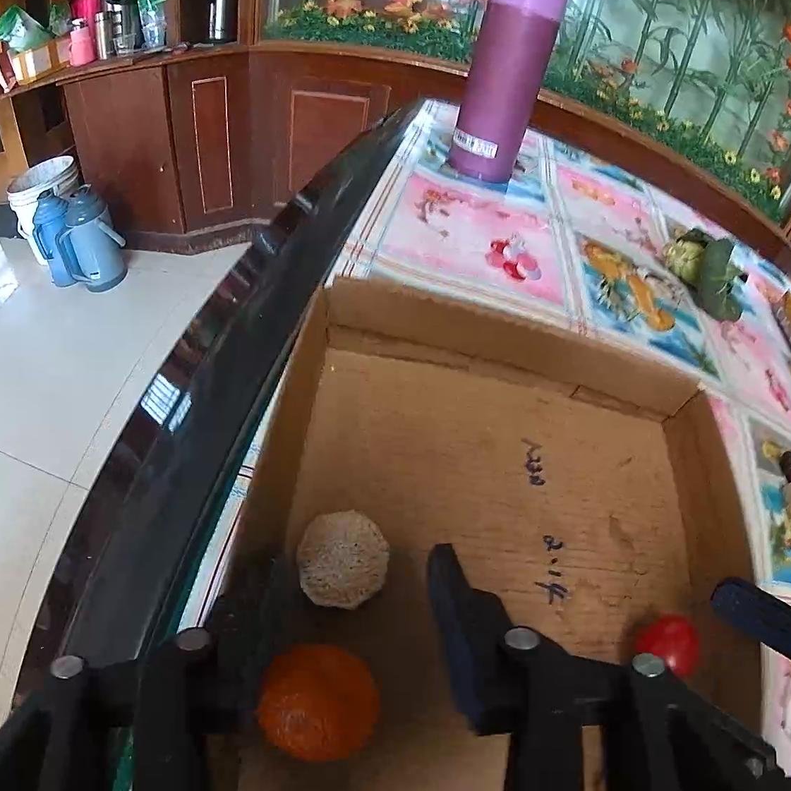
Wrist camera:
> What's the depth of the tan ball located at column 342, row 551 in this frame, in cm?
12.8 cm.
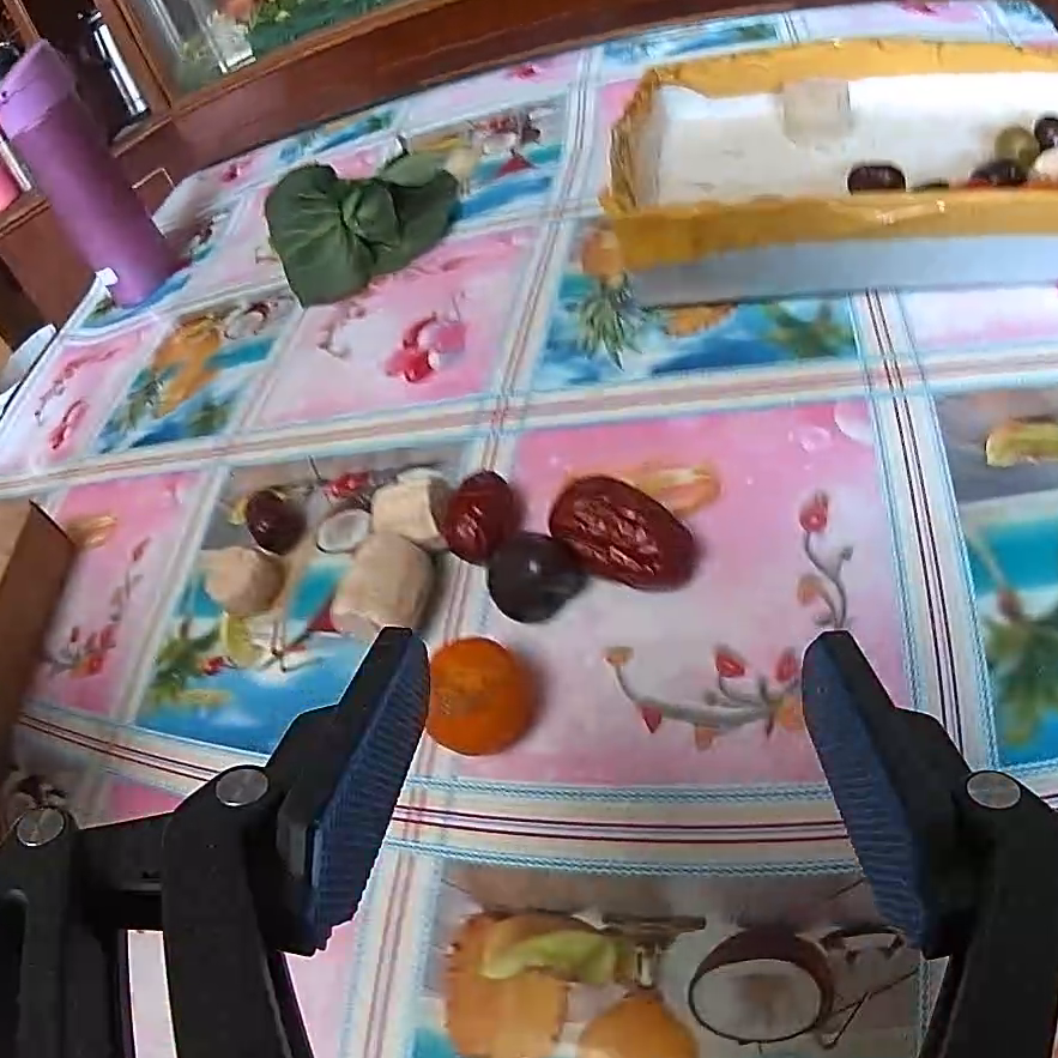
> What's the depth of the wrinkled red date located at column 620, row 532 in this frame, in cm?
20.9 cm.
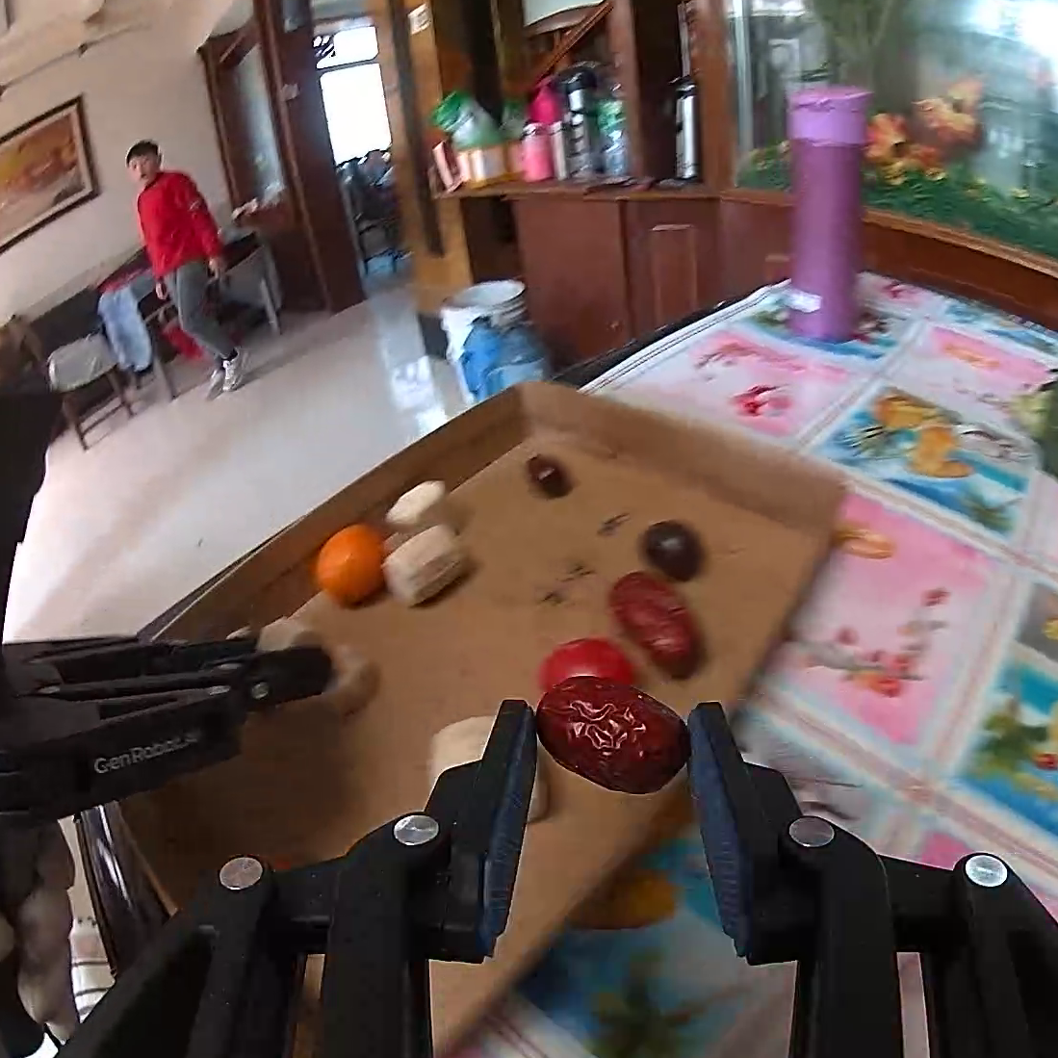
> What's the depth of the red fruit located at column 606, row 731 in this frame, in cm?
11.9 cm.
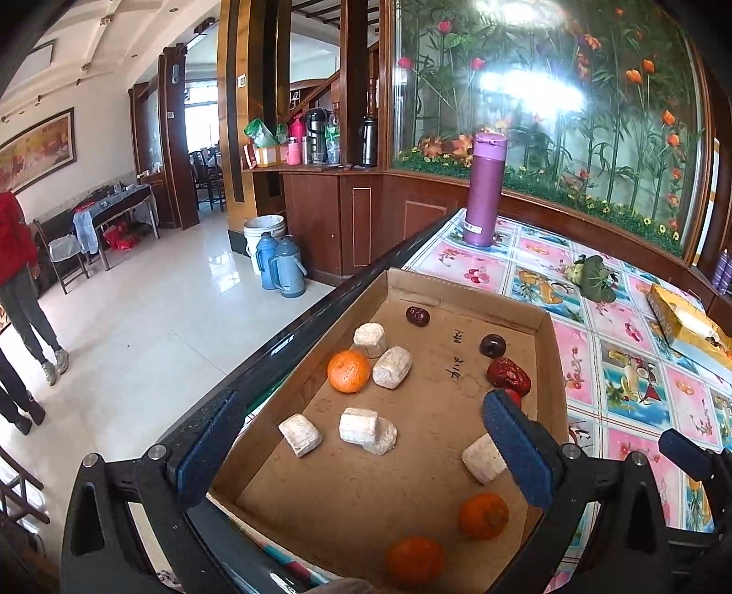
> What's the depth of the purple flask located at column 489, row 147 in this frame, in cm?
40.3 cm.
